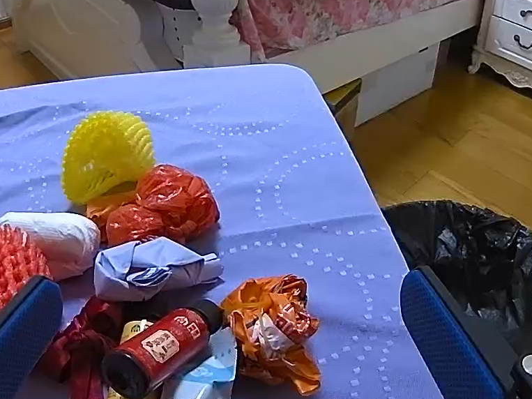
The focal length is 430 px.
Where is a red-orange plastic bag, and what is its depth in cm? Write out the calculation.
Location: (168, 209)
Opposite edges: (102, 239), (208, 185)
Apparent size = √((208 − 102)² + (239 − 185)²) = 119 px
Real size ≈ 7.0 cm
Distance = focal length × real size ÷ apparent size = 430 × 7.0 ÷ 119 = 25.3 cm
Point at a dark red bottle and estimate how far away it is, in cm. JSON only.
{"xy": [161, 349], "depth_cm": 16.1}
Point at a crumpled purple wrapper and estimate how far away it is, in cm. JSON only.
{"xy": [154, 272], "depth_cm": 21.0}
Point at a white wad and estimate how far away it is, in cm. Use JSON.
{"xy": [56, 241], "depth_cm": 22.8}
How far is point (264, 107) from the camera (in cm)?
40.0
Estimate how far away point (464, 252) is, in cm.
44.2
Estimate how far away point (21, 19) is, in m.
2.043
